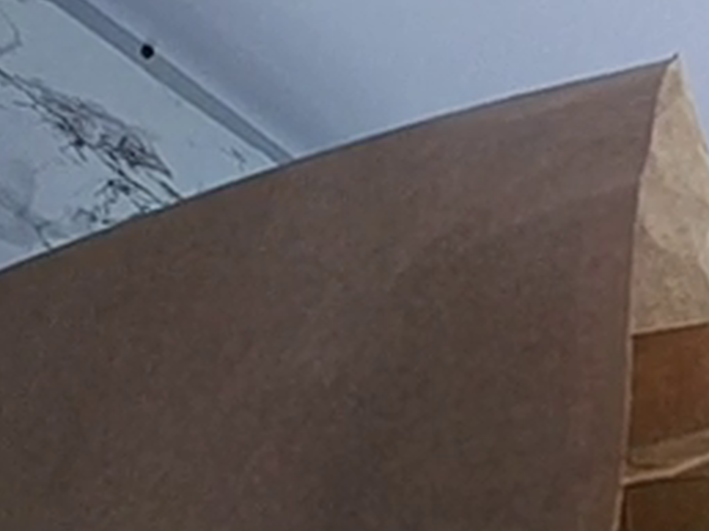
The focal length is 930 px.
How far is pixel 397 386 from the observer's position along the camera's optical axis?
0.135 m

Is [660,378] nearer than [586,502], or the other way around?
[586,502]

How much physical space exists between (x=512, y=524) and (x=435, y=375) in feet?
0.092

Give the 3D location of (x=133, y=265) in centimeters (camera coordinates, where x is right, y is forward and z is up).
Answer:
(-4.8, 19.9, 0.1)

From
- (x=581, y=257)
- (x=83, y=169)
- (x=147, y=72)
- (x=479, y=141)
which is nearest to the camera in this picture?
(x=581, y=257)

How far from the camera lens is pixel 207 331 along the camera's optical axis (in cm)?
17.1

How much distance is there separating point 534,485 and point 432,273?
0.043 meters

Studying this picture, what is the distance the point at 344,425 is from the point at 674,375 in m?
0.092

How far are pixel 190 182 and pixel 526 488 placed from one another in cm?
48.4

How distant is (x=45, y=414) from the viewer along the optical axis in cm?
19.0

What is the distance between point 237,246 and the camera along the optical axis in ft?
0.591

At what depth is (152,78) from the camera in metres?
0.586

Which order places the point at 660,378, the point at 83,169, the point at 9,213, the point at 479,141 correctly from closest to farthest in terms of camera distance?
the point at 479,141 → the point at 660,378 → the point at 9,213 → the point at 83,169

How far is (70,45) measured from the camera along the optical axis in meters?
0.539

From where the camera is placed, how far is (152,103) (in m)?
0.575

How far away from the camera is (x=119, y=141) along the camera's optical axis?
54.1 centimetres

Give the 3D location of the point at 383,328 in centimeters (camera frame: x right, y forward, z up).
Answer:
(0.5, 14.4, -1.0)

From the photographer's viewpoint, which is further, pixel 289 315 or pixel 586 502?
pixel 289 315

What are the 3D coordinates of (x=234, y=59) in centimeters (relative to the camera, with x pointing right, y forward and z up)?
(-8.4, 62.4, 14.0)

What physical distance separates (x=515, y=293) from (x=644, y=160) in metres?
0.029

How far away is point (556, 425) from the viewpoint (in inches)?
4.48

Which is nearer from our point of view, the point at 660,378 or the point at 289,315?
the point at 289,315

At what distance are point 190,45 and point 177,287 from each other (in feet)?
1.527
